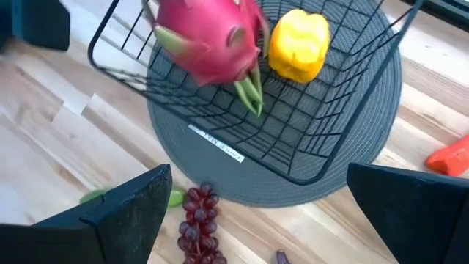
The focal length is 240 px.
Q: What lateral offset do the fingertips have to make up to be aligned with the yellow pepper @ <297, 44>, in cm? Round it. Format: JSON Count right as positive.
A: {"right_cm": 6}
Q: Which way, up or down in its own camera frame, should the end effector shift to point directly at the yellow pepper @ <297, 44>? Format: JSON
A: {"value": "up"}
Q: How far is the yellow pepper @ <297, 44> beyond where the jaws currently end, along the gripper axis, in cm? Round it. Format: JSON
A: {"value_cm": 20}
